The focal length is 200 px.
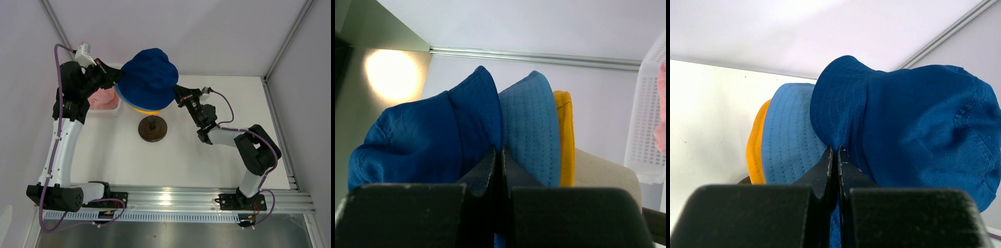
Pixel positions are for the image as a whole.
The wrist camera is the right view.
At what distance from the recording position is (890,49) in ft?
2.634

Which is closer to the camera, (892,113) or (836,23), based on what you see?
(892,113)

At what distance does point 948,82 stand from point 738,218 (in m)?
0.181

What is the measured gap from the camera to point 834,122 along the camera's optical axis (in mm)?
155

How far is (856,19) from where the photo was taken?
0.597m

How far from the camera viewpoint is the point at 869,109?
17.1cm

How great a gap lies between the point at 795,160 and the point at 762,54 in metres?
0.544

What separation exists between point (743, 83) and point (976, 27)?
856 millimetres

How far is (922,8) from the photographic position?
0.649 m

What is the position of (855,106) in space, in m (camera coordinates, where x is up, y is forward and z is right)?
(0.016, 0.166, 0.014)

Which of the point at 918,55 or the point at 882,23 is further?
the point at 918,55

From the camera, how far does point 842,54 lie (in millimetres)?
728

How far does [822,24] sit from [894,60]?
0.437m

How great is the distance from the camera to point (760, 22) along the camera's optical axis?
1.649 ft

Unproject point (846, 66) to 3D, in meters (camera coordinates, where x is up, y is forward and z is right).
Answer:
(0.059, 0.202, 0.009)

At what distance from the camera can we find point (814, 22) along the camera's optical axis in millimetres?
556

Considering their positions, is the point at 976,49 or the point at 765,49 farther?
the point at 976,49
